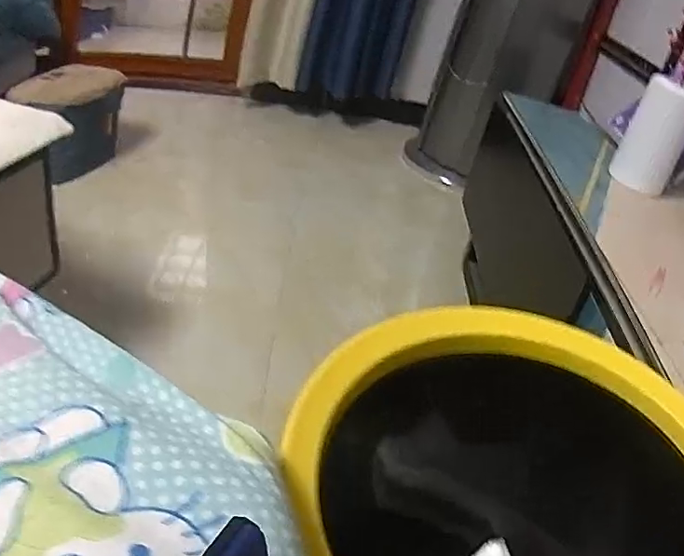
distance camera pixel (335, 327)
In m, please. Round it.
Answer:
1.13 m
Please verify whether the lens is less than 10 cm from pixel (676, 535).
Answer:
No
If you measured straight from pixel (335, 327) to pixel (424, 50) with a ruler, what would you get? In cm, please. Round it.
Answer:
126 cm
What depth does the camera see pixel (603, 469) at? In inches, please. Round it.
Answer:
14 in
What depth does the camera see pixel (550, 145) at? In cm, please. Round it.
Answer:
93 cm
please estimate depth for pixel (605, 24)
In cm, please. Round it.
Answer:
155 cm
